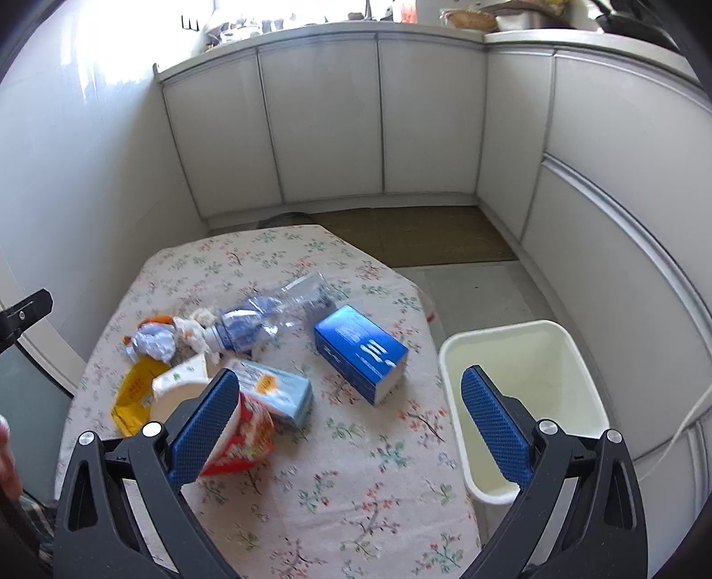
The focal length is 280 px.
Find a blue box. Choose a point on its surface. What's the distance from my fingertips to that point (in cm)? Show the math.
Where the fingertips would meet: at (353, 370), depth ~ 12.9 cm
Blue box: at (363, 352), depth ~ 29.1 cm
Forward = object depth - fingertip depth = 29.1 - 12.9 = 16.2 cm
Right of the fingertips ~ 1.2 cm
Down from the fingertips ~ 2.6 cm
Straight-line distance = sqrt(forward**2 + right**2 + down**2) = sqrt(16.2**2 + 1.2**2 + 2.6**2) = 16.5 cm
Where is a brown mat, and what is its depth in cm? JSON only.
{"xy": [413, 237], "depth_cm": 94.6}
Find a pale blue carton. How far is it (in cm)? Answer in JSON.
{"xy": [279, 394], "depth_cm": 26.8}
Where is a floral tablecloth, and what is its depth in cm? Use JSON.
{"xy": [357, 489], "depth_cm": 22.0}
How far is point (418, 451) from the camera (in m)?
0.242
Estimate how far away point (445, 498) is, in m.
0.200
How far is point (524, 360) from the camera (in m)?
0.363
